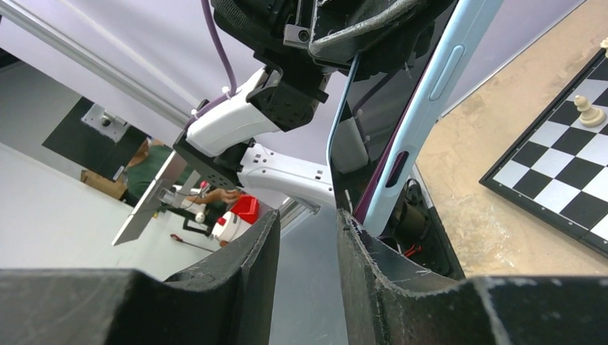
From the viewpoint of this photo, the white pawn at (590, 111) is 38 centimetres away.
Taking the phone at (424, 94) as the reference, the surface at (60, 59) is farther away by 73 centimetres.
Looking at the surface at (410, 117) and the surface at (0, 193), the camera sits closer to the surface at (410, 117).
